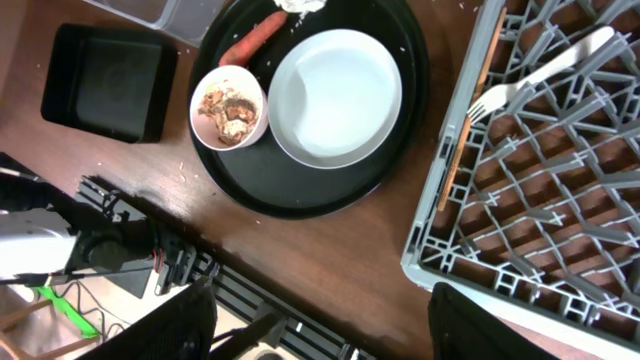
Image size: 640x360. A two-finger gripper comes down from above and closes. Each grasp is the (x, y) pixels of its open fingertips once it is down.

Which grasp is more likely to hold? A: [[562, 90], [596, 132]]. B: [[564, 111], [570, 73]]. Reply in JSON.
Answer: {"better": "A", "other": "finger_hits_object"}

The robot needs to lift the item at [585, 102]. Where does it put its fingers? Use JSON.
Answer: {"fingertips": [[564, 99], [588, 127]]}

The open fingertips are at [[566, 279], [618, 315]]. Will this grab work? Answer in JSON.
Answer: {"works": true}

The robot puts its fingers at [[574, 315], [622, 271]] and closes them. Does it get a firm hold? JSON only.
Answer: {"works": true}

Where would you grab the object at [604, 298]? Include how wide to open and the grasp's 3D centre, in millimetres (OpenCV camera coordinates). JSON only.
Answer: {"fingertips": [[584, 307], [607, 276]], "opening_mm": 34, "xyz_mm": [252, 102, 290]}

